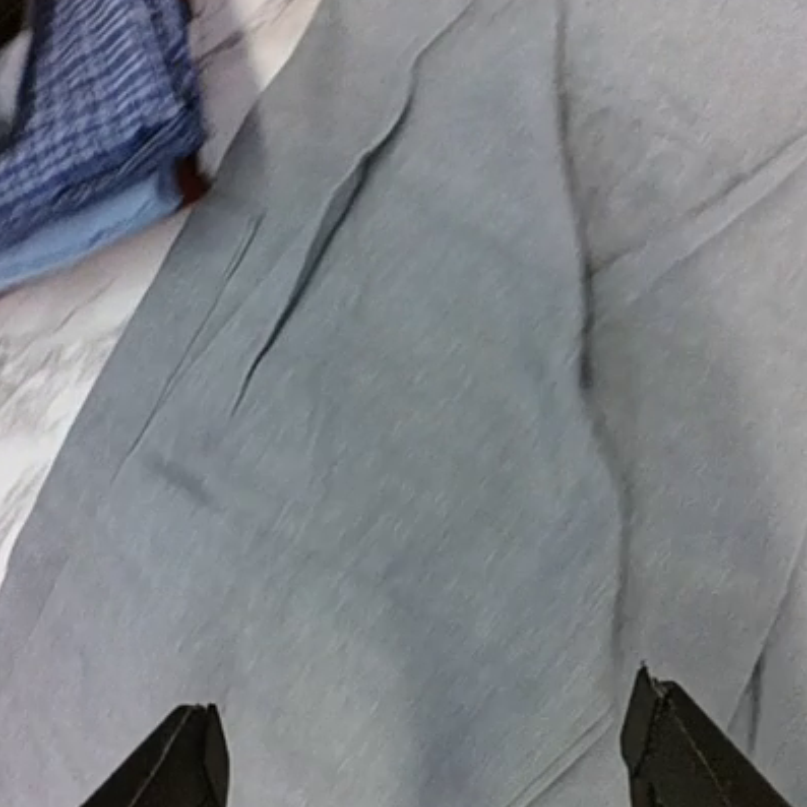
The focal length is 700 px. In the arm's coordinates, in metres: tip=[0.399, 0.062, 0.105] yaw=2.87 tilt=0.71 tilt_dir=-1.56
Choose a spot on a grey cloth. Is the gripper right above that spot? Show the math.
Grey cloth: pixel (578, 342)
Going straight down, the gripper lands at: (487, 647)
Error right in the picture ~ 0.029 m
Error up in the picture ~ 0.085 m
Picture right, in the arm's axes = (cos(yaw), sin(yaw)) = (cos(2.87), sin(2.87)) = (-0.963, 0.268)
Picture up, in the arm's axes = (-sin(yaw), cos(yaw)) = (-0.268, -0.963)
Move = error right * picture right + error up * picture up = 0.029 * (-0.963, 0.268) + 0.085 * (-0.268, -0.963) = (-0.051, -0.074) m
New position = tip + move = (0.399, 0.062) + (-0.051, -0.074) = (0.348, -0.012) m
Distance to move = sqrt((-0.051)**2 + (-0.074)**2) = 0.090 m
Lined up (within 0.02 m)? 0.090 >= 0.02, so no
